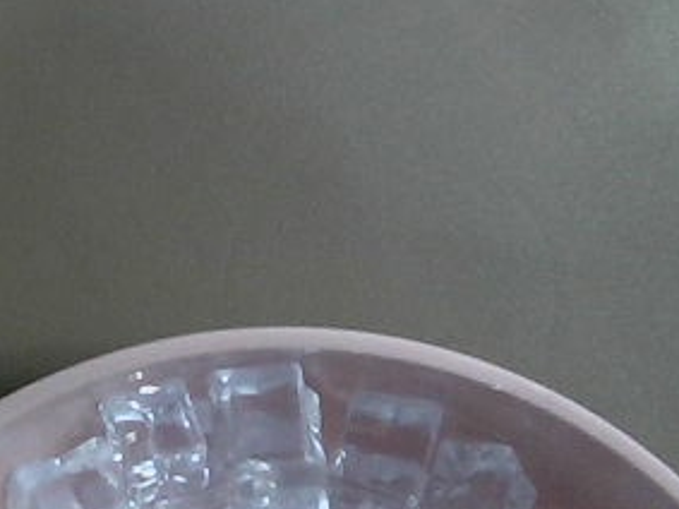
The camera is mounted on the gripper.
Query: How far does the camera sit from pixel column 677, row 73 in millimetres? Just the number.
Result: 291
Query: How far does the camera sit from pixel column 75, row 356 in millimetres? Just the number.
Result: 281
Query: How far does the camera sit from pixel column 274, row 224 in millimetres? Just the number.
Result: 284
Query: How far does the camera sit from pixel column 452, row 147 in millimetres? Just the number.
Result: 287
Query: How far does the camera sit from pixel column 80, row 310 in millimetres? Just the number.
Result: 281
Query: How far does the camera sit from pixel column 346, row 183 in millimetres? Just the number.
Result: 285
